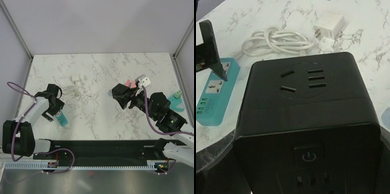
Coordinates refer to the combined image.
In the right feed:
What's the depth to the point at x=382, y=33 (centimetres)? 56.4 centimetres
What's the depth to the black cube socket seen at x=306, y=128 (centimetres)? 9.7 centimetres
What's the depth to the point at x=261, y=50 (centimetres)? 62.6 centimetres
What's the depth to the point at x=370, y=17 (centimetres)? 59.8 centimetres
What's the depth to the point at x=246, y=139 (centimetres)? 10.0 centimetres
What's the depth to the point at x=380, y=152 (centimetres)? 10.9 centimetres
